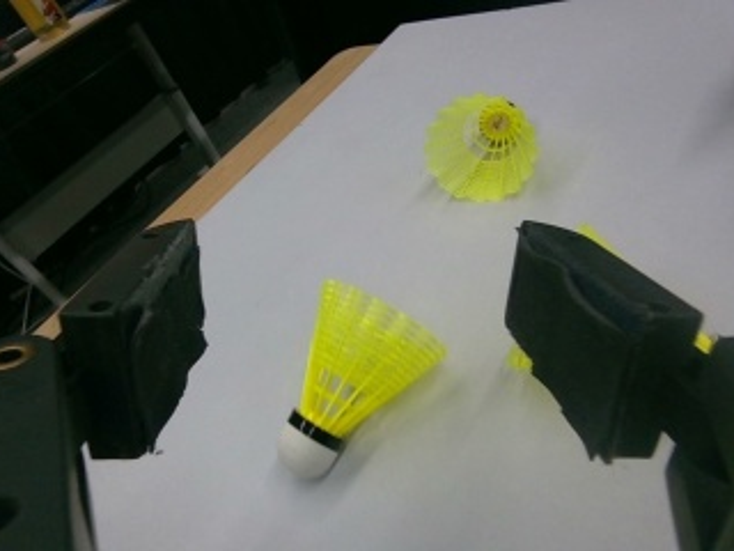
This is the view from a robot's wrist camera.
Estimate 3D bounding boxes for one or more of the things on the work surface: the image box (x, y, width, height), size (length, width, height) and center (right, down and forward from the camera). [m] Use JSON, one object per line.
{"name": "yellow badminton shuttlecock", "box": [278, 280, 167, 198], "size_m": [0.070, 0.045, 0.055], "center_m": [-0.005, 0.051, 0.207]}

